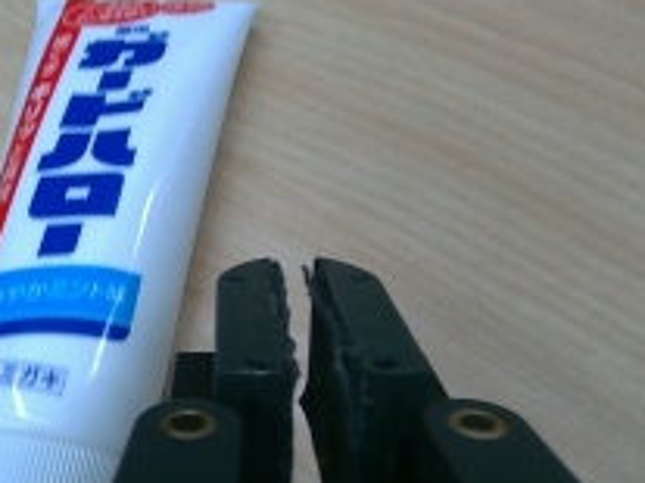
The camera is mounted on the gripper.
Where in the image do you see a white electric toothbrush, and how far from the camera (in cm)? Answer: I don't see any white electric toothbrush in this image.
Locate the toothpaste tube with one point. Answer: (51, 244)
